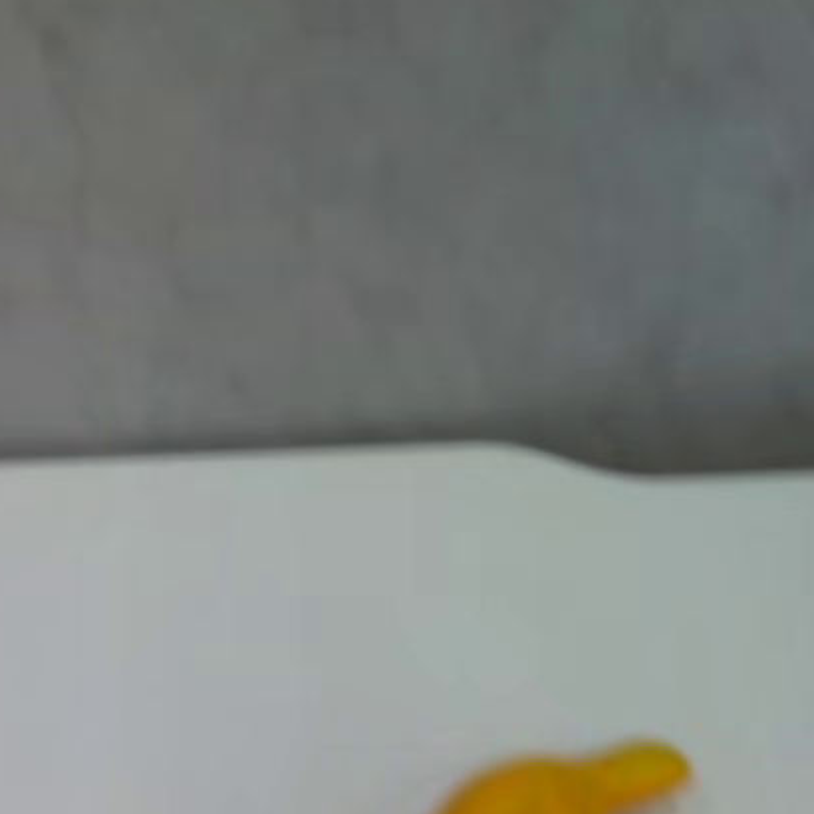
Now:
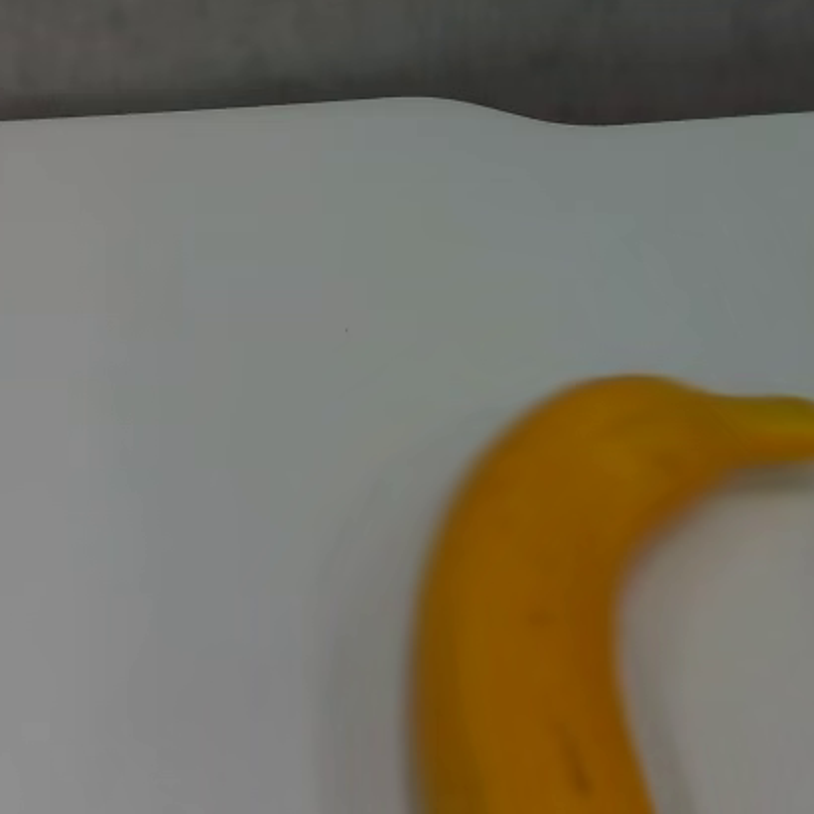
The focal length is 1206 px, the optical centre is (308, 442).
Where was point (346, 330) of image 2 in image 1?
[426, 683]
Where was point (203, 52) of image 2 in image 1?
[296, 412]
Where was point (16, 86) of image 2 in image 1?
[132, 435]
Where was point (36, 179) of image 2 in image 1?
[149, 525]
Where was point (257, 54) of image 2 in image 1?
[342, 414]
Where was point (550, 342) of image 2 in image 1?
[611, 704]
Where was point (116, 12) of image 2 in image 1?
[224, 382]
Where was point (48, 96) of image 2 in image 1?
[159, 443]
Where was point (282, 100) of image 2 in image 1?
[362, 449]
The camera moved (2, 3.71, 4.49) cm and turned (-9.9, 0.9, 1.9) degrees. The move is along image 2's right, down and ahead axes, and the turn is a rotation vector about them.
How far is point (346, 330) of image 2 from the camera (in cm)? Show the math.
In image 1: (426, 683)
Lens distortion: small
Corrected for the turn = (426, 683) rotated by (9.9, -0.9, -1.9) degrees = (409, 468)
Parallax in y = 468 - 330 = 138 px
Pixels from centre = 468 - 442 = 26 px
Depth = (focal length * move down - pixels from centre * move ahead) / parallax = (1206 * 3.71 - 26 * 4.49) / 138 = (4474.26 - 116.74) / 138 = 4357.52 / 138 = 31.6 cm
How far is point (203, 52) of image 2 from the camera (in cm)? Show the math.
In image 1: (296, 412)
Lens distortion: small
Corrected for the turn = (296, 412) rotated by (9.9, -0.9, -1.9) degrees = (272, 201)
Parallax in y = 201 - 52 = 149 px
Pixels from centre = 201 - 442 = -241 px
Depth = (focal length * move down - pixels from centre * move ahead) / parallax = (1206 * 3.71 - (-241) * 4.49) / 149 = (4474.26 - (-1082.09)) / 149 = 5556.35 / 149 = 37.3 cm
